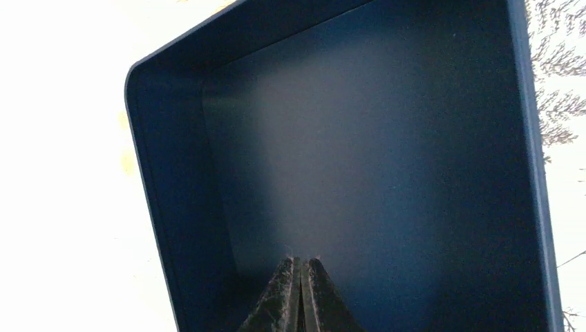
Between point (358, 82) and point (472, 96), the one that lies farther from the camera is point (358, 82).
The real-world distance between point (353, 263) and point (386, 196) is approximately 1.8 inches.
In this image, the depth of point (414, 102) is roughly 5.5 inches.
The depth of point (454, 250) is 5.6 inches.
The camera sees point (235, 75) at a depth of 7.6 inches.
Point (353, 263) lies at roughly 6.7 inches from the camera.
In camera coordinates, point (386, 196) has a depth of 6.1 inches.
